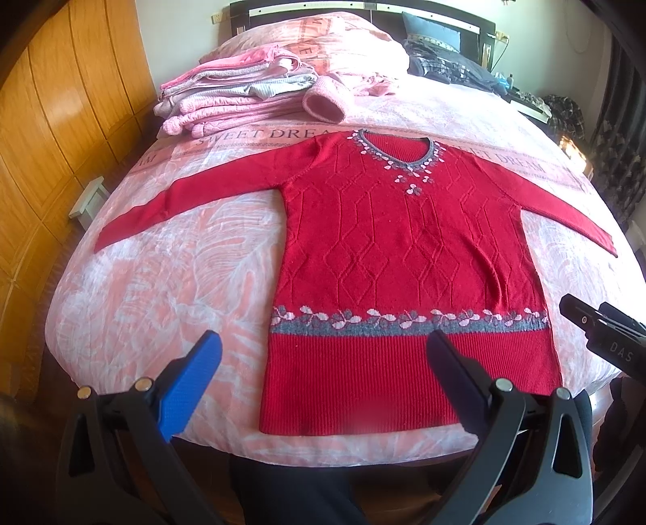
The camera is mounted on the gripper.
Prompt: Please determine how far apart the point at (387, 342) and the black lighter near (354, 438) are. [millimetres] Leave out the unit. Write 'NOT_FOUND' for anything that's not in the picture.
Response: NOT_FOUND

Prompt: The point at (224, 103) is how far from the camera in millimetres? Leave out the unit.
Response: 511

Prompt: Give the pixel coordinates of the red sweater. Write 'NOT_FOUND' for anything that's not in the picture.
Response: (408, 250)

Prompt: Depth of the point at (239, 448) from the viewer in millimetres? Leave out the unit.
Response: 203

